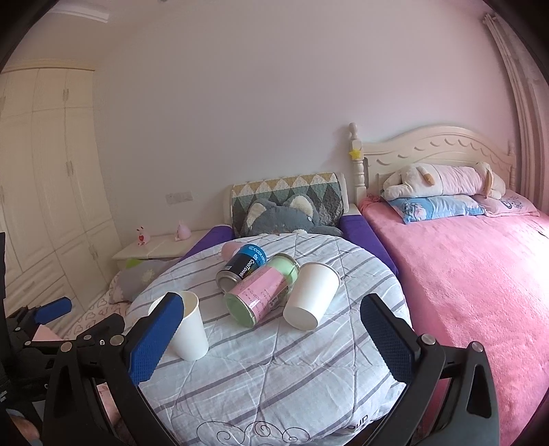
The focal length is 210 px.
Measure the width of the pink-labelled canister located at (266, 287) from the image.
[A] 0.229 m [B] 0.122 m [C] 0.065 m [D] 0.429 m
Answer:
C
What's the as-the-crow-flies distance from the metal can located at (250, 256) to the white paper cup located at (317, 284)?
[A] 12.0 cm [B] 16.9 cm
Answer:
B
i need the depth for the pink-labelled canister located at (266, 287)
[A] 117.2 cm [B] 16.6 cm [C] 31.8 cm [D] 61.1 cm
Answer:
C
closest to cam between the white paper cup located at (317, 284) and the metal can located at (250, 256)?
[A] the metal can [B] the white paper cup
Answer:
B
